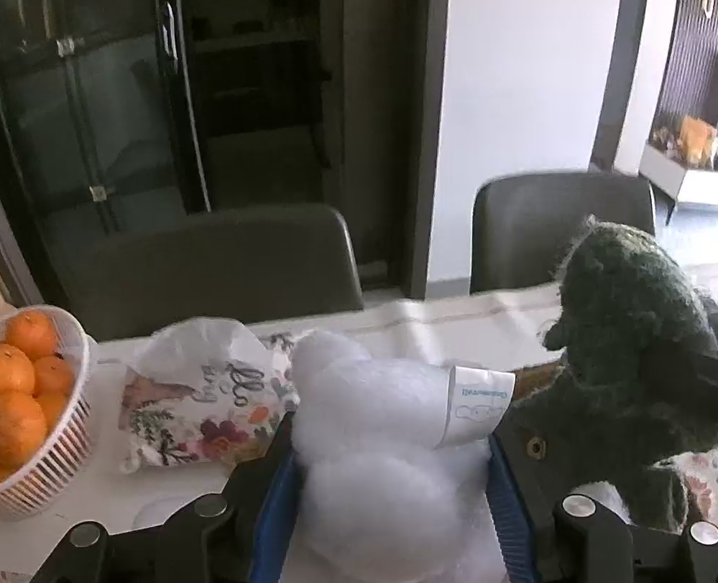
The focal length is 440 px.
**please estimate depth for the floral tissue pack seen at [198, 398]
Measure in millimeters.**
360 millimeters.

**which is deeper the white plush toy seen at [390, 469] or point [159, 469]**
I'd go with point [159, 469].

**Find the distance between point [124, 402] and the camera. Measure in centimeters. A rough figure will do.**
It's 39 centimeters away.

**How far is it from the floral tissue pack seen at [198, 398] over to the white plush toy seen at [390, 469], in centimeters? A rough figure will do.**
It comes to 32 centimeters.

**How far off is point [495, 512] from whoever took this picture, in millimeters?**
About 91 millimeters.

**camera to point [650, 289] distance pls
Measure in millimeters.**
Estimated at 115 millimeters.

